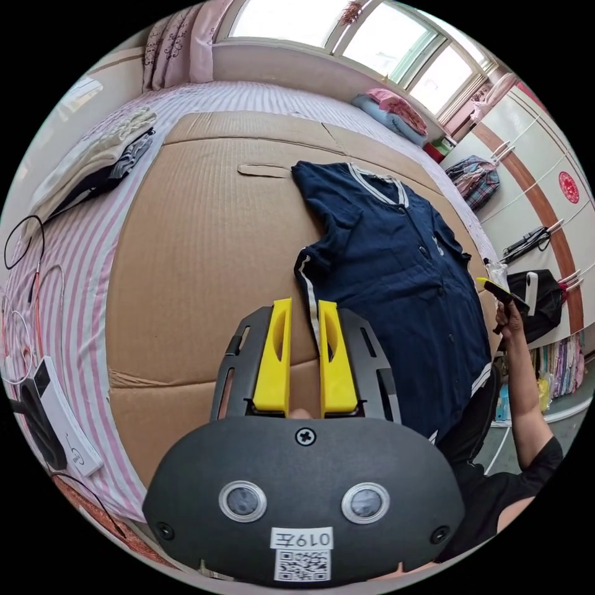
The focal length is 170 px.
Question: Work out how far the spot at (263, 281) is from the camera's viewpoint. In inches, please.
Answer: About 8.9 inches.

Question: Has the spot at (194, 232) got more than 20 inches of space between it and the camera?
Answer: no

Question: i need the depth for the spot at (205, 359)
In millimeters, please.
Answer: Close to 173 millimeters.

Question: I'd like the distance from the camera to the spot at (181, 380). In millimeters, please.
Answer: Roughly 156 millimeters.

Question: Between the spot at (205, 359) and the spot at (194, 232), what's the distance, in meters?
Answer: It comes to 0.178 meters.

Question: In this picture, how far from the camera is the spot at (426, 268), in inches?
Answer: Close to 12.9 inches.

